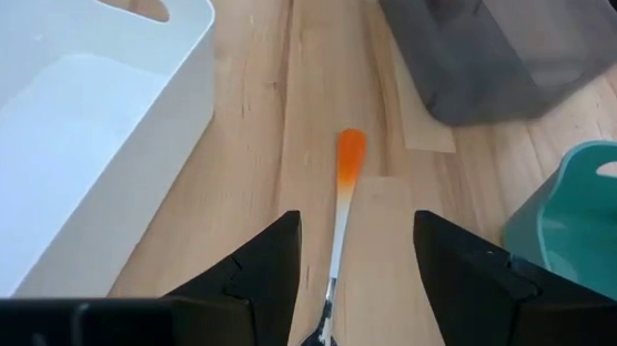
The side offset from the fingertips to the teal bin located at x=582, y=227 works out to 0.172 m right.
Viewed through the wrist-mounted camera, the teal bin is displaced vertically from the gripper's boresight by 0.080 m down.
